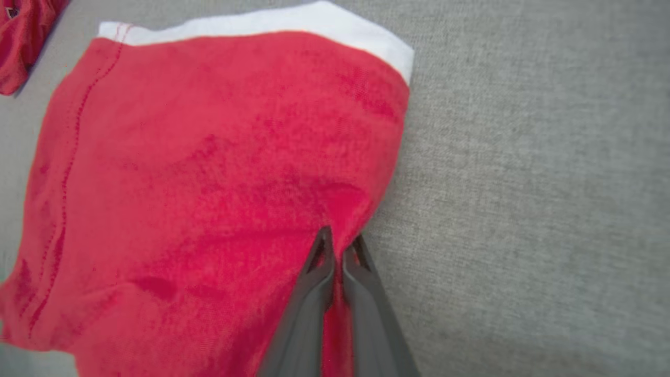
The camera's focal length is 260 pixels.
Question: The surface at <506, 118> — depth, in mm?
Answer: 92 mm.

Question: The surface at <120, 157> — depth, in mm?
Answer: 153 mm.

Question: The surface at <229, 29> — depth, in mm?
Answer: 152 mm.

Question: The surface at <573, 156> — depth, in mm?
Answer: 83 mm.

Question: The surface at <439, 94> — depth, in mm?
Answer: 102 mm.

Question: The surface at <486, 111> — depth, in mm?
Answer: 95 mm.

